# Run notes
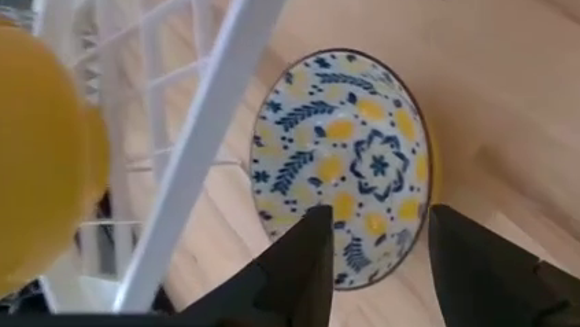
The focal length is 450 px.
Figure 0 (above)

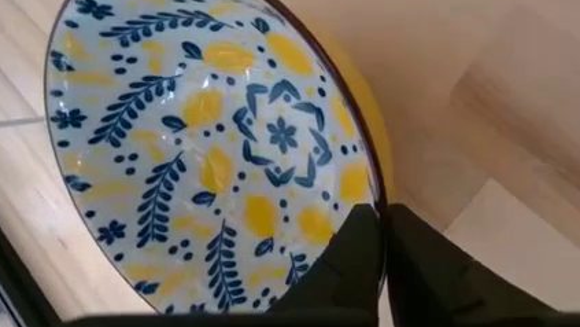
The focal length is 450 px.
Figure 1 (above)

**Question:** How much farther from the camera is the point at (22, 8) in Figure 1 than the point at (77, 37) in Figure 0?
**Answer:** 8.2 cm

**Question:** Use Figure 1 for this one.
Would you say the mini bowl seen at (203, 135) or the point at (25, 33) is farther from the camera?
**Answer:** the point at (25, 33)

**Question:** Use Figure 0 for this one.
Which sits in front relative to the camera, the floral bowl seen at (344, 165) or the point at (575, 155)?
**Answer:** the point at (575, 155)

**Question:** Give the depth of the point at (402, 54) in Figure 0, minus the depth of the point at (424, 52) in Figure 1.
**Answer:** 11.5 cm

